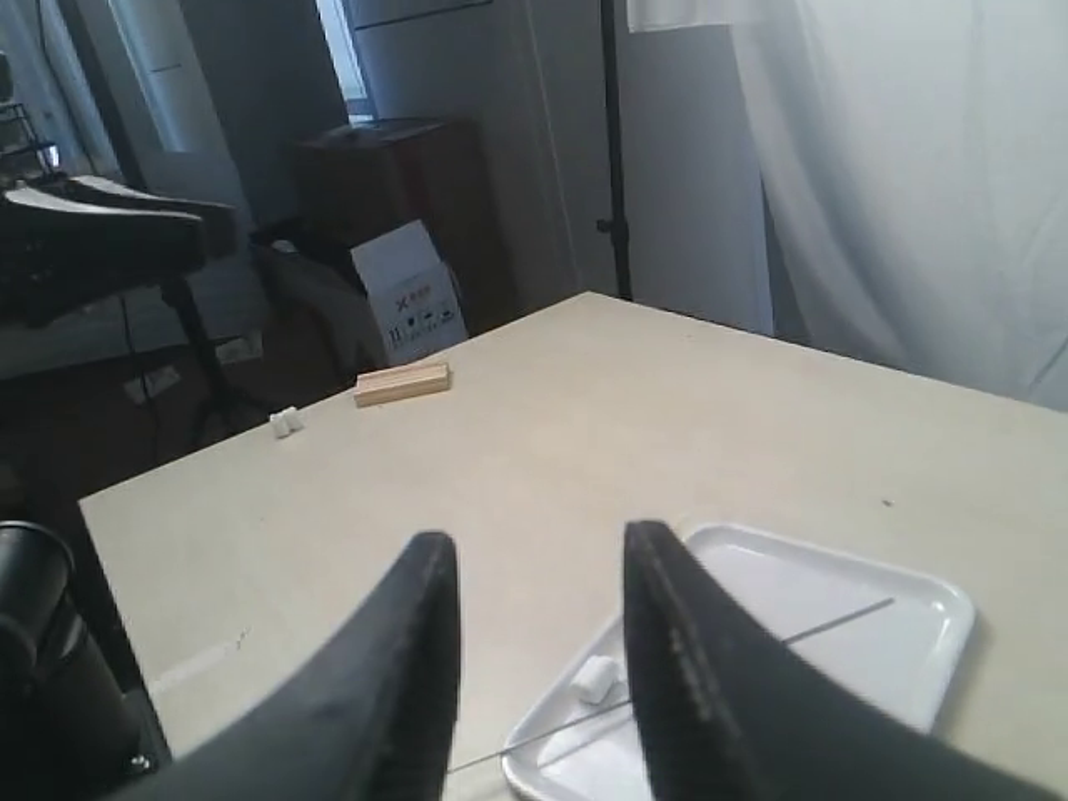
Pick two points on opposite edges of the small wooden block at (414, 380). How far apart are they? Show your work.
Actual size ≈ 11.0 cm
Edges: (356, 392), (449, 373)
Apparent size = sqrt((449 - 356)^2 + (392 - 373)^2) = 95 px
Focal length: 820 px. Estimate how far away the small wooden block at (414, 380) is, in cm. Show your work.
Depth = focal length * actual size / apparent size = 820 * 11.0 / 95 = 94.9 cm
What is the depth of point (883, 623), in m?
0.505
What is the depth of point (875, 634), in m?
0.498
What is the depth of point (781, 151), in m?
1.148
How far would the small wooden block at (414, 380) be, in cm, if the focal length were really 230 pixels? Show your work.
Depth = focal length * actual size / apparent size = 230 * 11.0 / 95 = 26.6 cm
